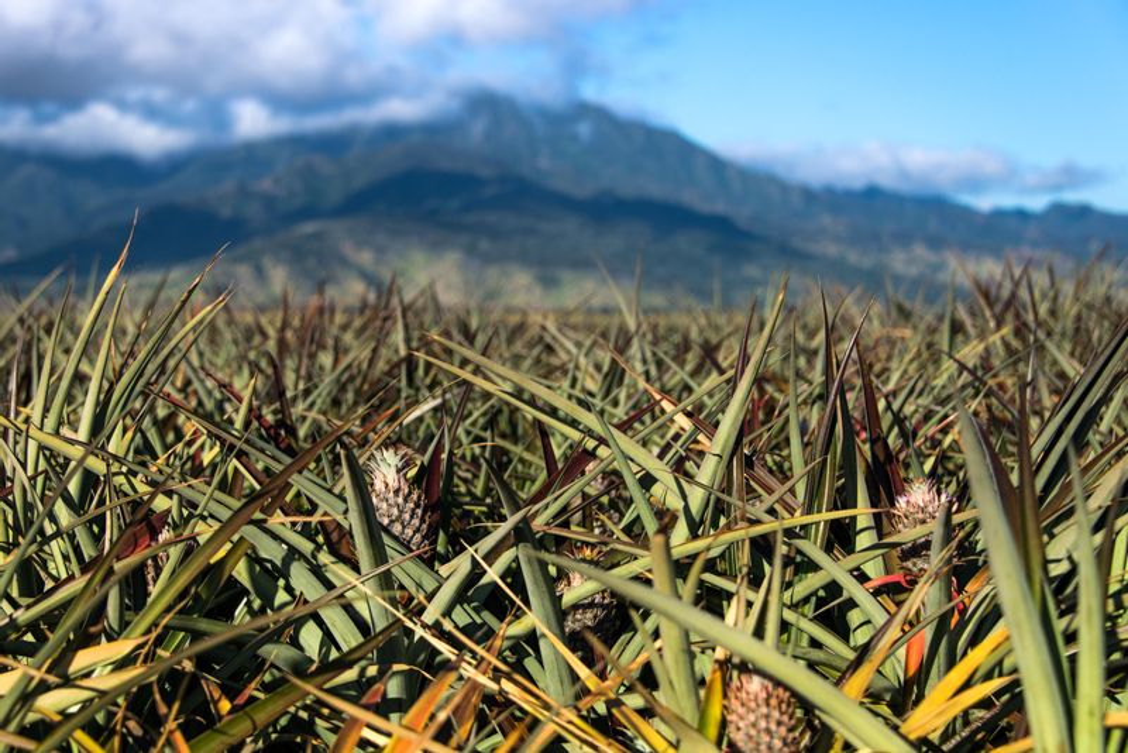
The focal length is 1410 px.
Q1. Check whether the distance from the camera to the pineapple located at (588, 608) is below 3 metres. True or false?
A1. True

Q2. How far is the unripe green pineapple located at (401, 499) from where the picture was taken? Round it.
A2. 1.9 metres

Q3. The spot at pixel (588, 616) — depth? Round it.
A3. 1.8 metres

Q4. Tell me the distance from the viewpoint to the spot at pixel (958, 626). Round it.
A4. 1.7 metres

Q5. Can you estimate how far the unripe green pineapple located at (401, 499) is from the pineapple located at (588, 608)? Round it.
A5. 0.3 metres

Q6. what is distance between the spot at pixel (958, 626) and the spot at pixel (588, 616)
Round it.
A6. 0.4 metres

